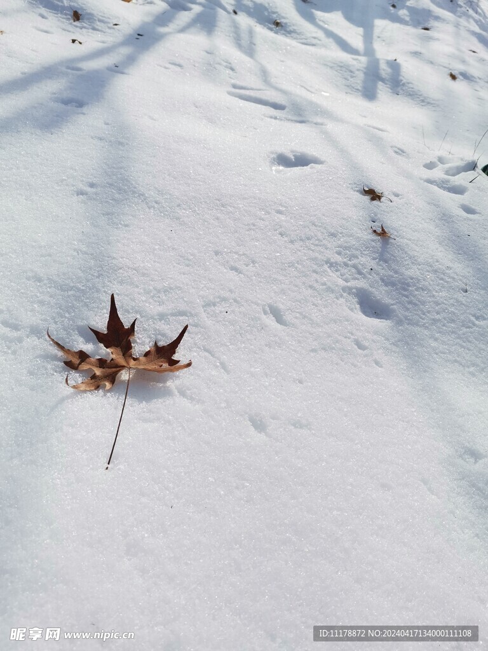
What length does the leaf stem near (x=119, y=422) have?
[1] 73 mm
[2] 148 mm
1

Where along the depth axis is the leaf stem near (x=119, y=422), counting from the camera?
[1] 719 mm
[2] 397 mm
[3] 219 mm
2

